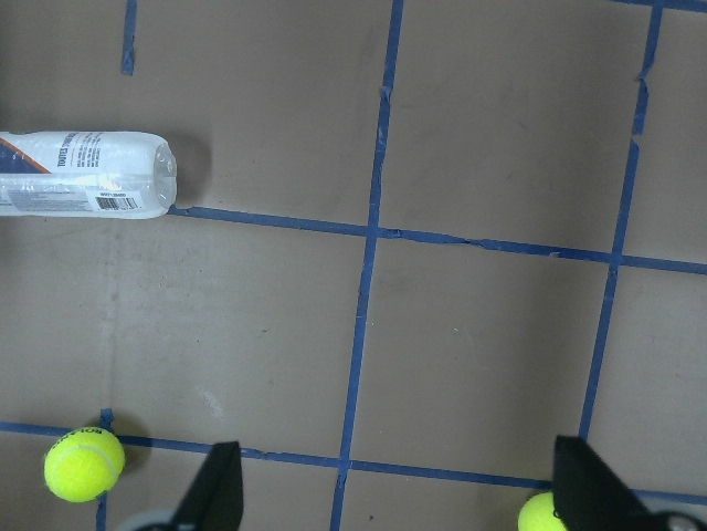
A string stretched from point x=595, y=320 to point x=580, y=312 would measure 0.018 m.
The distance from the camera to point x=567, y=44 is 0.470 m.
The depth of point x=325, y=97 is 0.477 m.
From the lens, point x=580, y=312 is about 0.502 m away.
